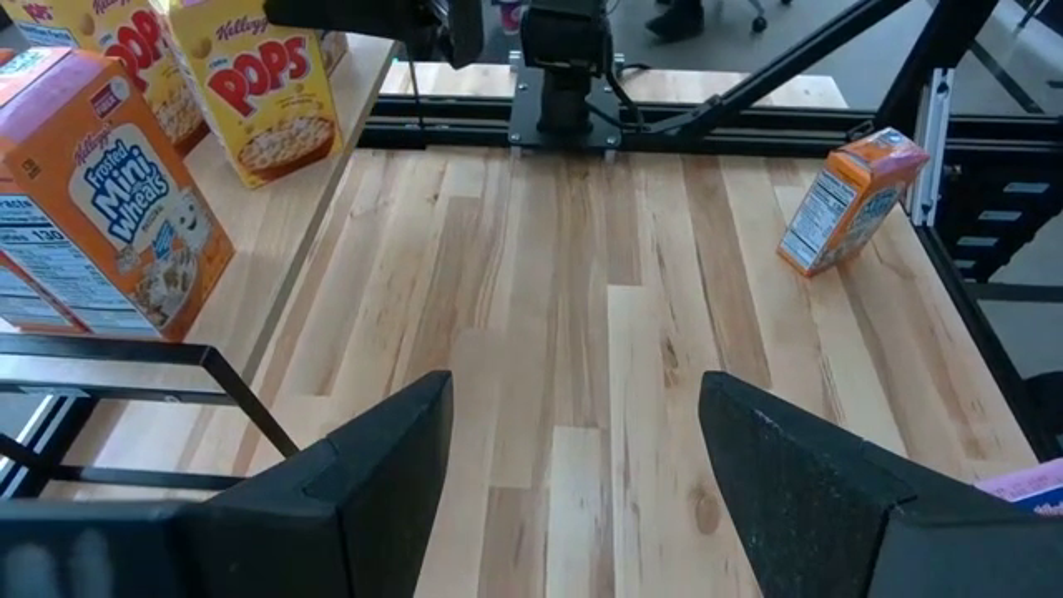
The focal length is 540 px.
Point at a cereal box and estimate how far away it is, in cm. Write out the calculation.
Pixel: (253, 63)
Edges: (199, 98), (318, 39)
Size in pixels = √((318 − 199)² + (98 − 39)²) = 133 px
Physical size ≈ 7.7 cm
Depth = focal length × physical size ÷ size in pixels = 540 × 7.7 ÷ 133 = 31.3 cm
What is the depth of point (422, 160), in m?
0.62
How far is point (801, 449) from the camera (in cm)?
7.3
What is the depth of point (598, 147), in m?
0.60
